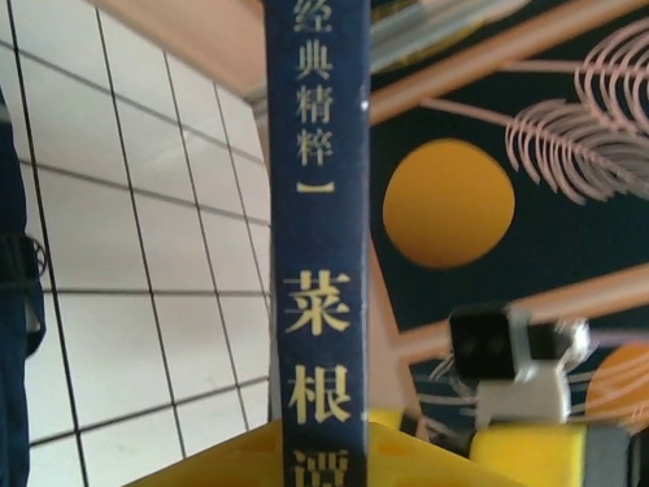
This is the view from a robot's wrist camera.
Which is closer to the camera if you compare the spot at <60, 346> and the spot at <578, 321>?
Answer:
spot at <60, 346>
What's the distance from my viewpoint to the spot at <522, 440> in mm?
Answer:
181
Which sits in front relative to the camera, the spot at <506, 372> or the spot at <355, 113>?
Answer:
spot at <355, 113>
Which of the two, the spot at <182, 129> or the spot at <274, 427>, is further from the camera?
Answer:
spot at <182, 129>
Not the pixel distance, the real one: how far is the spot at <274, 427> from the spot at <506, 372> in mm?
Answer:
213
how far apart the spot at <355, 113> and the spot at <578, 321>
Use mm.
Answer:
679
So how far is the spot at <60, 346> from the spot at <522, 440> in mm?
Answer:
311
